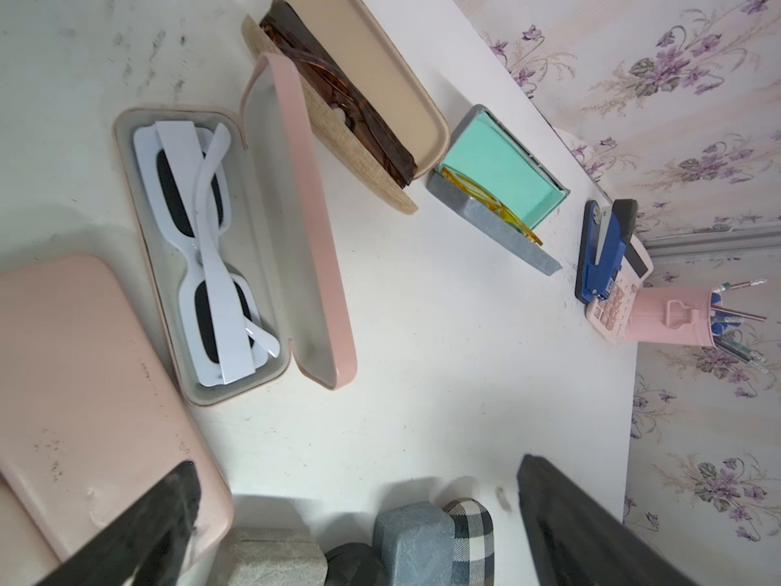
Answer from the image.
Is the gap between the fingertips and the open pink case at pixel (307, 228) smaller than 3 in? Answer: No.
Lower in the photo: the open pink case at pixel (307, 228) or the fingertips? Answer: The fingertips.
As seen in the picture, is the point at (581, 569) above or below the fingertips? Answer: Below.
